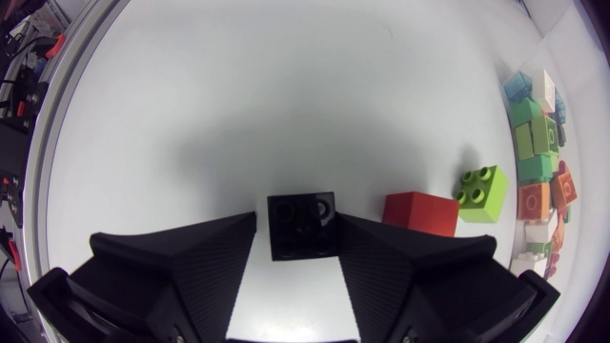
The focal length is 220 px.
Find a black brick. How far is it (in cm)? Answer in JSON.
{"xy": [300, 226], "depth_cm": 11.1}
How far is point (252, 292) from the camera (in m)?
0.107
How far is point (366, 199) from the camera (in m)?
0.118
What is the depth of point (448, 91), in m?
0.135
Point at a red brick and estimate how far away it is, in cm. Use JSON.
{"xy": [420, 213], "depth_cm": 8.6}
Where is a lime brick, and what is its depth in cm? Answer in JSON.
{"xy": [480, 187], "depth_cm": 9.7}
